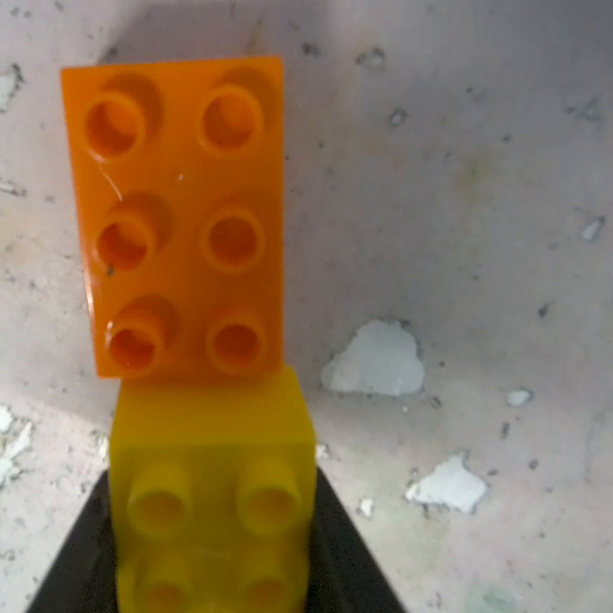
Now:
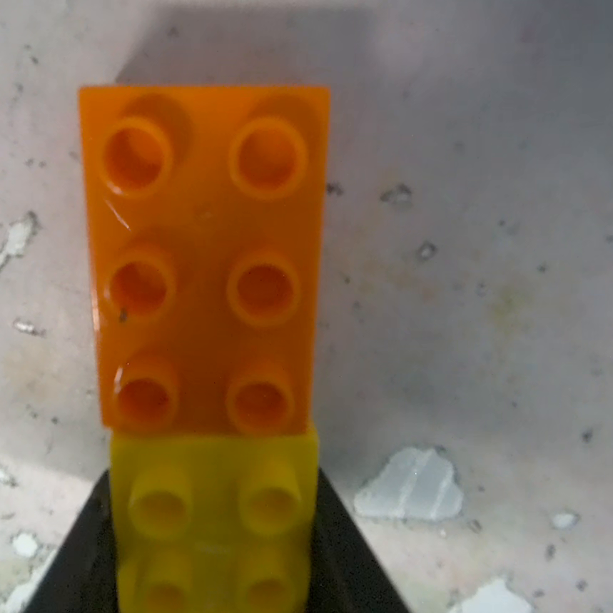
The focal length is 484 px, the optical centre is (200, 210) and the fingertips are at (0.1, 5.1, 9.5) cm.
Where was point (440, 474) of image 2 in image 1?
[404, 348]
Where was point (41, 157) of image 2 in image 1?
[26, 6]
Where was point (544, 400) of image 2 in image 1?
[504, 274]
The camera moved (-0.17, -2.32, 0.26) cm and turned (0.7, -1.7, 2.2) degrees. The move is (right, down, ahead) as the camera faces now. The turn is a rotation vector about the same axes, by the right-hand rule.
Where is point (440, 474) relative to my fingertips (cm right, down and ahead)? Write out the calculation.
In image 1: (404, 348)
Lens distortion: small
Without the rotation = (404, 348) rotated by (-0.7, 1.7, -2.2) degrees = (427, 348)
Shift in y = 348 − 474 = -126 px
Pixels from centre = 348 − 210 = 138 px
Depth = (focal length × move down − pixels from centre × move ahead) / shift = (484 × (-2.32) − 138 × 0.26) / (-126) = (-1122.88 − 35.88) / (-126) = -1158.76 / (-126) = 9.2 cm
Right of the camera ≈ 4.6 cm
Down from the camera ≈ 4.7 cm
Offset = (right, down, depth) − fingertips = (4.6, 4.7, 9.2) − (0.1, 5.1, 9.5) = (4.5, -0.4, -0.3) cm
Between the fingers? maybe
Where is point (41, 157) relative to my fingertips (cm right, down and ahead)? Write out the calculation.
In image 1: (26, 6)
Lens distortion: small
Without the rotation = (26, 6) rotated by (-0.7, 1.7, -2.2) degrees = (35, 21)
Shift in y = 21 − 157 = -136 px
Pixels from centre = 21 − 210 = -189 px
Depth = (focal length × move down − pixels from centre × move ahead) / shift = (484 × (-2.32) − (-189) × 0.26) / (-136) = (-1122.88 − (-49.14)) / (-136) = -1073.74 / (-136) = 7.9 cm
Right of the camera = (x − centre x) × depth / focal length = (41 − 200) × 7.9 / 484 = -2.6 cm
Down from the camera = (y − centre y) × depth / focal length = (157 − 210) × 7.9 / 484 = -0.9 cm
Offset = (right, down, depth) − fingertips = (-2.6, -0.9, 7.9) − (0.1, 5.1, 9.5) = (-2.7, -6.0, -1.6) cm
Between the fingers? no
